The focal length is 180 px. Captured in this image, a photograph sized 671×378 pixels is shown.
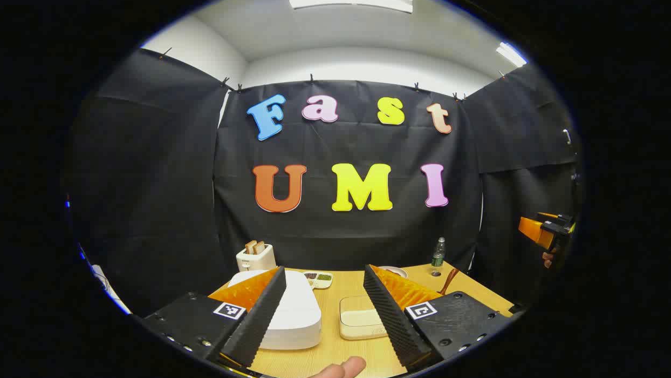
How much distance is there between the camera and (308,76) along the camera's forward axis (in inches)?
41.71

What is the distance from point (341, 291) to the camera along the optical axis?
0.59 meters

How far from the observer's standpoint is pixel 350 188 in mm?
924

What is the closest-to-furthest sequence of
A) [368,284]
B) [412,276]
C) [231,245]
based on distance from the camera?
1. [368,284]
2. [412,276]
3. [231,245]

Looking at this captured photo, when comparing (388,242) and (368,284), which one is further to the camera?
(388,242)

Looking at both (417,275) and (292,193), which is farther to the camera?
(292,193)

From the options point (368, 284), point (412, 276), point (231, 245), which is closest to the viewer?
point (368, 284)

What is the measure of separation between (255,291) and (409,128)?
1.13 meters

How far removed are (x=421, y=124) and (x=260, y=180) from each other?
1061 millimetres

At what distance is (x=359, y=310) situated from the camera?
44.2 centimetres

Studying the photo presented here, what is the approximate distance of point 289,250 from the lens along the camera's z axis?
2.871ft

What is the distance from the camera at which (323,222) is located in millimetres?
904

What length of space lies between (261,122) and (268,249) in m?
0.83

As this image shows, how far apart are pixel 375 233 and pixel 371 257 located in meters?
0.17

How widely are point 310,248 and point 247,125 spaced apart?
93.1cm

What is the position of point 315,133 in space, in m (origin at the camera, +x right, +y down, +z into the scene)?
(-0.114, -0.364, 0.935)

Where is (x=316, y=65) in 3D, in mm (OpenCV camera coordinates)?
(-156, -1236, 1140)

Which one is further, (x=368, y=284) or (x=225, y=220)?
(x=225, y=220)

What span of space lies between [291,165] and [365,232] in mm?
585

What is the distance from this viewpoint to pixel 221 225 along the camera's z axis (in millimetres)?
856

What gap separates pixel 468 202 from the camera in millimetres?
804

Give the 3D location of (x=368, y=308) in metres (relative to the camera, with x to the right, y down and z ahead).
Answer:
(0.120, 0.470, 0.455)

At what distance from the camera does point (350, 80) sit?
960 mm
